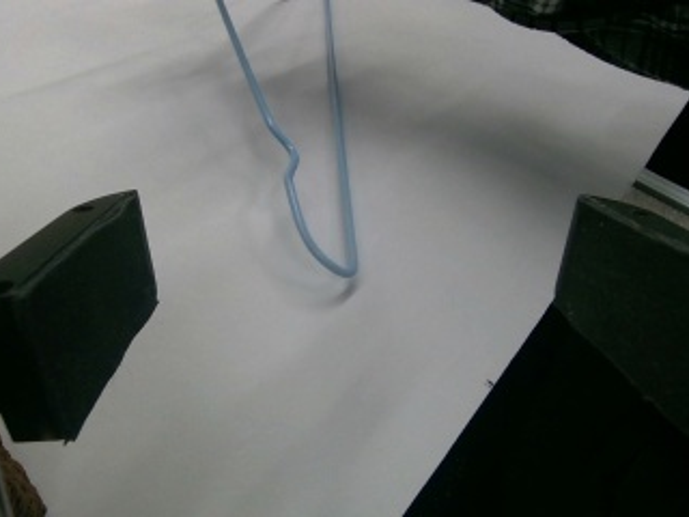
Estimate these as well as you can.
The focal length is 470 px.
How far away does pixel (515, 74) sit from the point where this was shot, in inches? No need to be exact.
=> 15 inches
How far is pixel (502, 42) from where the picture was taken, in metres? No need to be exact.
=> 0.43 metres
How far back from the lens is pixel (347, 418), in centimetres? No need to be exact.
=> 18 centimetres
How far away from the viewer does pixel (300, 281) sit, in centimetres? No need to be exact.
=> 22 centimetres
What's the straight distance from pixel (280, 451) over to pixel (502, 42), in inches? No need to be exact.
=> 16 inches
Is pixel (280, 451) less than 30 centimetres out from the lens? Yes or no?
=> Yes
